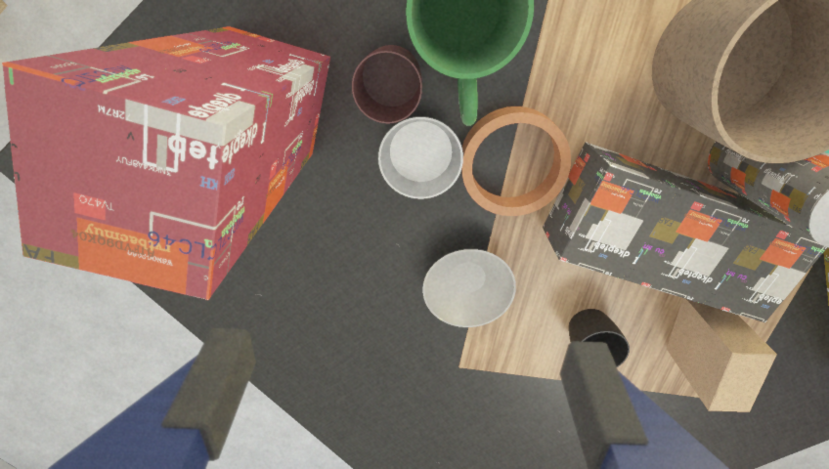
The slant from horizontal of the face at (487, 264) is 36 deg.
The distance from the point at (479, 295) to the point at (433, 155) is 0.16 meters.
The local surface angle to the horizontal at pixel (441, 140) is 1 deg.
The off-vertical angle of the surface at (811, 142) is 1 deg.
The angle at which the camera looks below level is 63 deg.
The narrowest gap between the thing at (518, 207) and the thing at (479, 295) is 0.04 meters.
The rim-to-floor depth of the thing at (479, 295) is 0.02 meters.
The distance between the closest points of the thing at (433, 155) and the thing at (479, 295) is 0.06 meters.
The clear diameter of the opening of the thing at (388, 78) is 0.05 meters.
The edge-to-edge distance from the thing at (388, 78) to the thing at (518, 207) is 0.06 meters.
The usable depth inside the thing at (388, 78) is 0.05 meters.
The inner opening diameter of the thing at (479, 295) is 0.09 meters.
